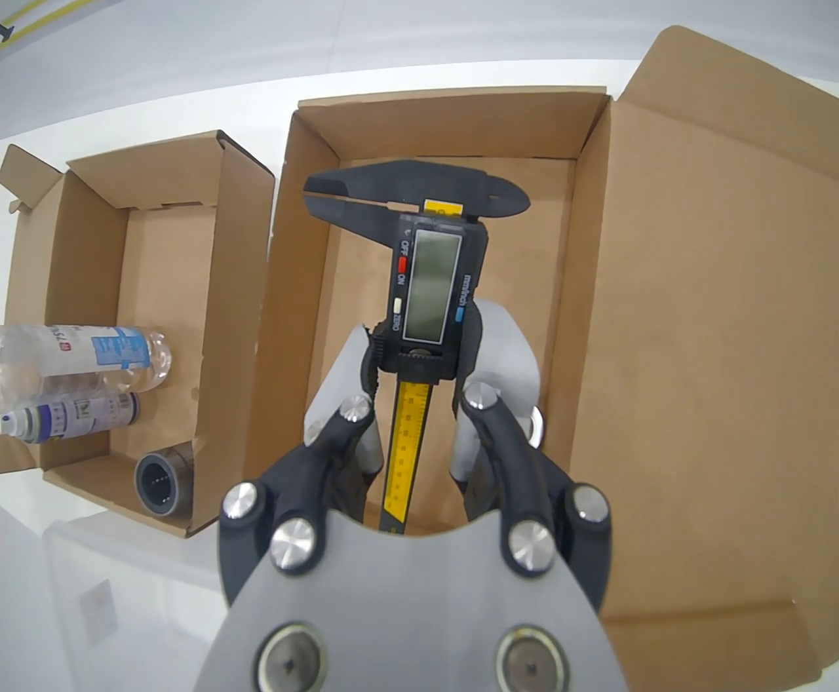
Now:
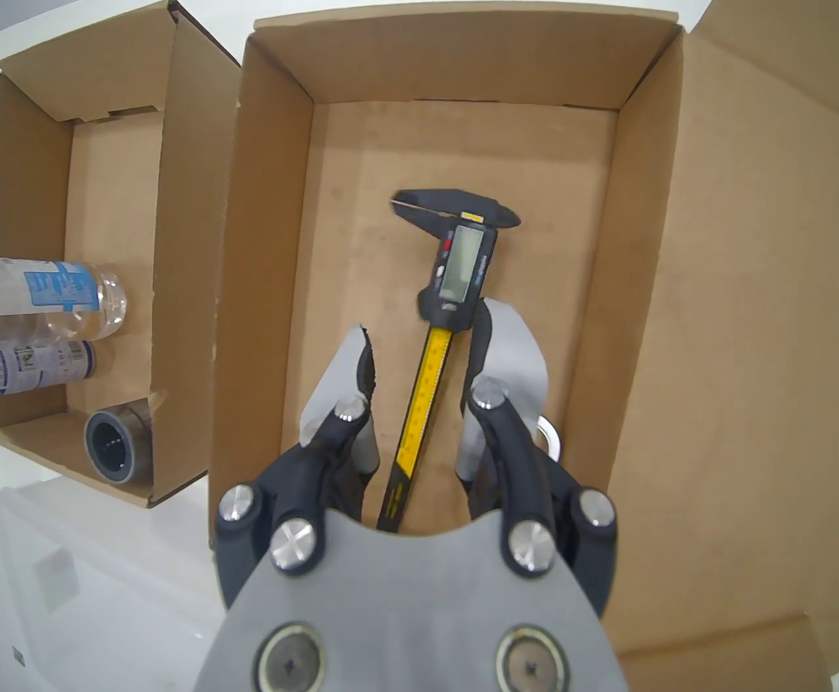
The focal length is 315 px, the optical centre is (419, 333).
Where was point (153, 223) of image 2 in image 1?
[197, 293]
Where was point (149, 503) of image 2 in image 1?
[187, 533]
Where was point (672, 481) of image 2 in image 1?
[621, 506]
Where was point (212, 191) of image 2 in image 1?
[249, 271]
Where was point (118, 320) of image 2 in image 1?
[163, 374]
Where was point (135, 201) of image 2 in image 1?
[182, 275]
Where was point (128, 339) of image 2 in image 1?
[170, 391]
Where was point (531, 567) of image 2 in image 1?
on the gripper
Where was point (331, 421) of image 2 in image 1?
on the gripper
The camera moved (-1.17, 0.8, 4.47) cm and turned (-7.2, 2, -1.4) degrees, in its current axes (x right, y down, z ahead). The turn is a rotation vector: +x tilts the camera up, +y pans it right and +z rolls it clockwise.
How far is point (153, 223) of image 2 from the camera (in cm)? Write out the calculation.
In image 1: (197, 293)
Lens distortion: too large to triangulate
Depth by eye ≈ 25.1 cm
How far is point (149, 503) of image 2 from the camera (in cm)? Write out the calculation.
In image 1: (187, 533)
Lens distortion: too large to triangulate
Depth by eye ≈ 19.2 cm
